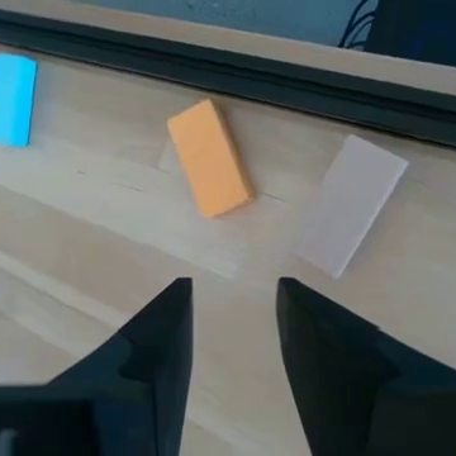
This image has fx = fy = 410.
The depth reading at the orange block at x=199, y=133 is 0.23 meters.
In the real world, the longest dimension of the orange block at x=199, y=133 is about 0.06 meters.
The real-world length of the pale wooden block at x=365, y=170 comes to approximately 0.06 meters.
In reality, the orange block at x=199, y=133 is 0.03 meters wide.
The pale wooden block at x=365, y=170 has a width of 0.03 meters.
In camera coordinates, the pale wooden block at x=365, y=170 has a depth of 0.18 meters.
